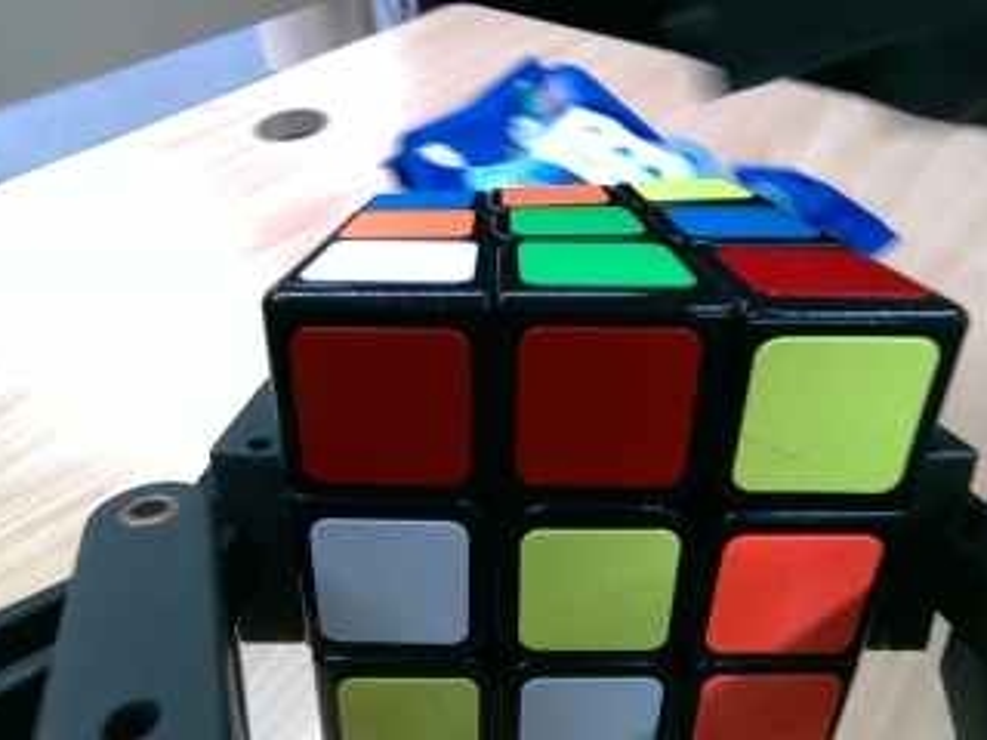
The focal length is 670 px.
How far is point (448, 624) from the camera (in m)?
0.075
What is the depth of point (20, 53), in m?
1.289
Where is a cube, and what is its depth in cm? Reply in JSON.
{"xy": [606, 464], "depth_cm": 6.7}
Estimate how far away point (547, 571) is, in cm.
7.2
